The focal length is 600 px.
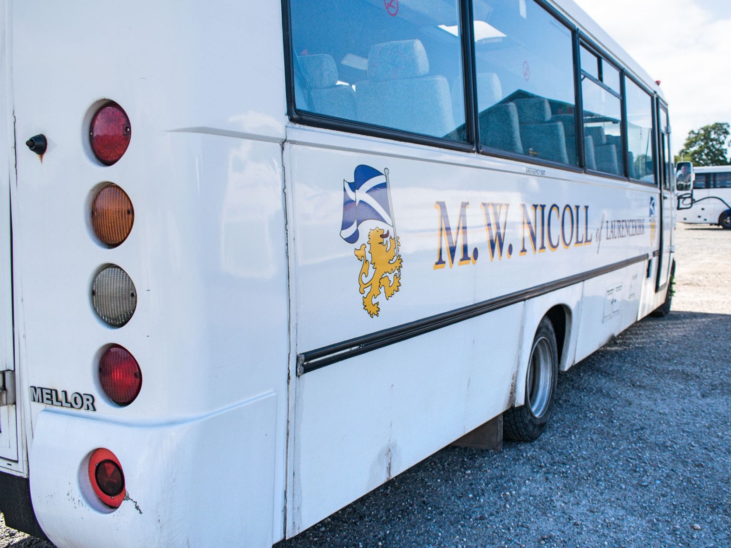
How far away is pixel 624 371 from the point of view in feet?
18.7

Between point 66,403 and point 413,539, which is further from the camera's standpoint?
point 413,539

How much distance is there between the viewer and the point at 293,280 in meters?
1.86

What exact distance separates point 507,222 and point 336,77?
1421 mm

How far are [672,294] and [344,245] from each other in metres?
7.71

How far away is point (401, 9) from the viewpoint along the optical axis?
2.58m

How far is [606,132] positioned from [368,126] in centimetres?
337

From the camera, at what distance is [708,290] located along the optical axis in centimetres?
1094

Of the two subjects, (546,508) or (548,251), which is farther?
(548,251)

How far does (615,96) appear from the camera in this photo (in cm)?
519

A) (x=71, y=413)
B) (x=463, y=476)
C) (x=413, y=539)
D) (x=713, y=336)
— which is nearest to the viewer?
(x=71, y=413)

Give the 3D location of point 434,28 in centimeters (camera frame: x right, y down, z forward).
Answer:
(31, -112, 274)

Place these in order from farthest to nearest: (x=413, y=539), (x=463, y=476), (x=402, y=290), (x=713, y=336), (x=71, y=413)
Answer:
(x=713, y=336) → (x=463, y=476) → (x=413, y=539) → (x=402, y=290) → (x=71, y=413)

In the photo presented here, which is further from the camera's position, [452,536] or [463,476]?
[463,476]

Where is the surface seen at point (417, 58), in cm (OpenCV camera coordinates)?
(22, -94, 262)

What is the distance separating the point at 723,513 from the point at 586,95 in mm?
2880

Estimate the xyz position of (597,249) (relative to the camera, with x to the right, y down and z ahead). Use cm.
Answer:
(179, -19, 465)

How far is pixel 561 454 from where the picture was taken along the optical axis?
12.5 feet

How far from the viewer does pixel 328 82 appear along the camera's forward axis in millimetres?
2110

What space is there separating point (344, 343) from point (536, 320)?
1932 millimetres

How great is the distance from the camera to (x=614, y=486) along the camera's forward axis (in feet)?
11.1

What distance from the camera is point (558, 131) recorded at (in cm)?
399

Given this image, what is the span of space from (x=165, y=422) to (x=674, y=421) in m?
3.98
